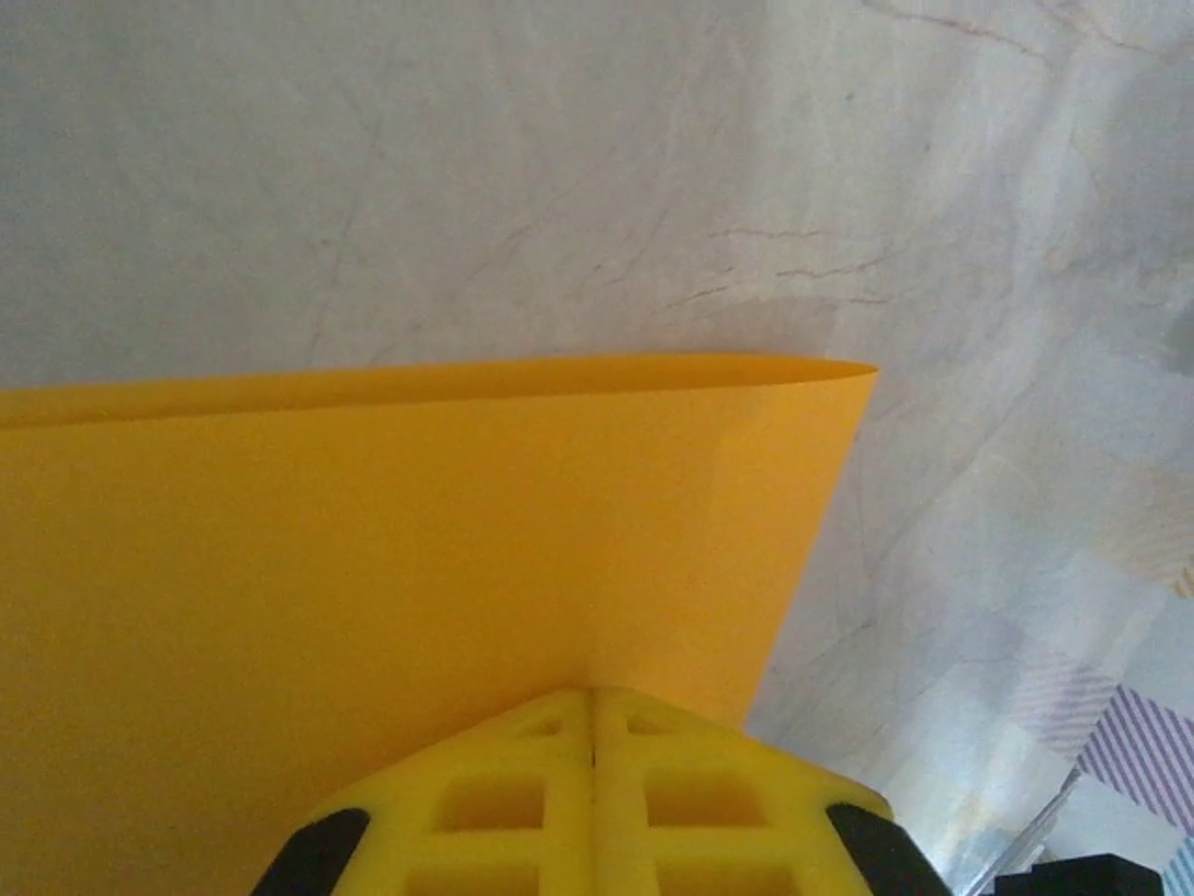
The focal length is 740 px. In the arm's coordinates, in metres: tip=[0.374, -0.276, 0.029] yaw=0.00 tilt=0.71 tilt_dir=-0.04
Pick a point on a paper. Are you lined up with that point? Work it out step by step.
Paper: pixel (275, 579)
Spot straight below the gripper: (554, 693)
Error right in the image ≈ -0.030 m
Error up in the image ≈ 0.035 m
Image right, in the arm's axes = (cos(yaw), sin(yaw)) = (cos(0.00), sin(0.00)) = (1.000, 0.000)
Image up, in the arm's axes = (-sin(yaw), cos(yaw)) = (0.000, 1.000)
Move = error right × image right + error up × image up = -0.030 × (1.000, 0.000) + 0.035 × (0.000, 1.000) = (-0.030, 0.035) m
Goal = tip + move = (0.374, -0.276) + (-0.030, 0.035) = (0.344, -0.241) m
Length of the move = √((-0.030)² + 0.035²) = 0.046 m
Lined up (within 0.02 m)? 0.046 ≥ 0.02, so no
